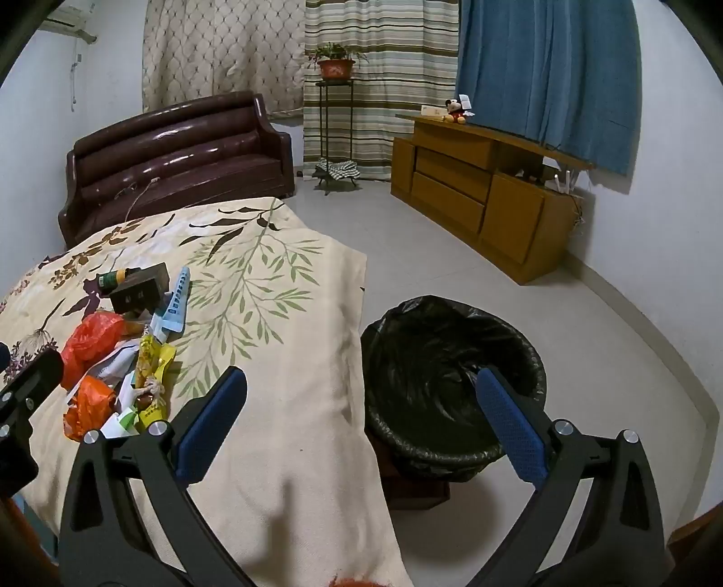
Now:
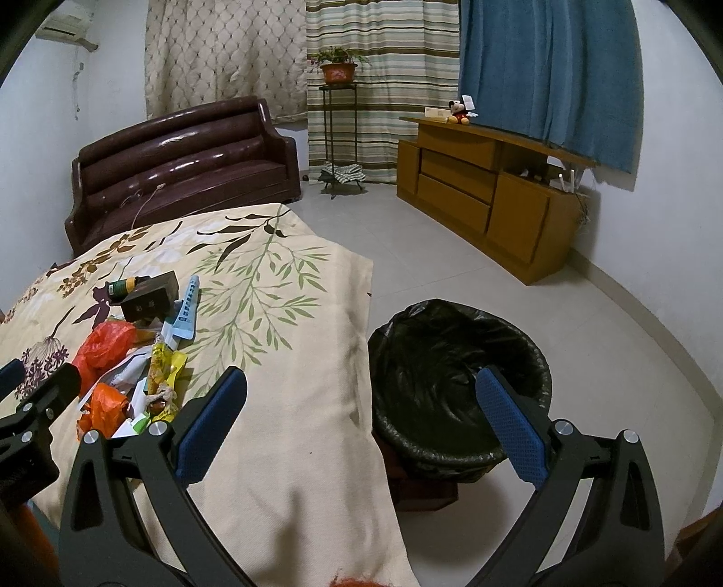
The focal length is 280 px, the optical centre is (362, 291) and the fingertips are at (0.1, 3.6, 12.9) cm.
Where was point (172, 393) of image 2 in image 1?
[160, 387]
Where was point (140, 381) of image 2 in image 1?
[128, 375]
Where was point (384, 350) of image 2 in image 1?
[376, 346]
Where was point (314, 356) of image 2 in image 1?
[306, 350]
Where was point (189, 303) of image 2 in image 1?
[179, 295]
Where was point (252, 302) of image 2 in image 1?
[243, 295]
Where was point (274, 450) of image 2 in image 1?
[265, 446]
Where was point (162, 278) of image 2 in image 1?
[153, 269]
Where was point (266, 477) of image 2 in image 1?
[258, 475]
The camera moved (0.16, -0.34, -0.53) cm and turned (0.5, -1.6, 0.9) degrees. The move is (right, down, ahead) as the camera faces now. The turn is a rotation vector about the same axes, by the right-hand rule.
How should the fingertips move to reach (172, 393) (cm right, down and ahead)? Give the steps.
Match in image 1: (160, 387)
Lens distortion: too large to triangulate
Depth by eye ≈ 16.0 cm
Right of the camera ≈ -13.9 cm
Down from the camera ≈ 7.5 cm
Offset = (right, down, depth) - fingertips = (-13.9, 7.5, 16.0) - (0.1, 3.6, 12.9) = (-14.0, 3.9, 3.1) cm
Would the fingertips close on that exact spot? no
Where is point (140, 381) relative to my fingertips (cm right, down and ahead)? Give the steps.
Match in image 1: (128, 375)
Lens distortion: too large to triangulate
Depth by eye ≈ 17.1 cm
Right of the camera ≈ -18.7 cm
Down from the camera ≈ 7.6 cm
Offset = (right, down, depth) - fingertips = (-18.7, 7.6, 17.1) - (0.1, 3.6, 12.9) = (-18.8, 4.0, 4.2) cm
Would the fingertips close on that exact spot? no
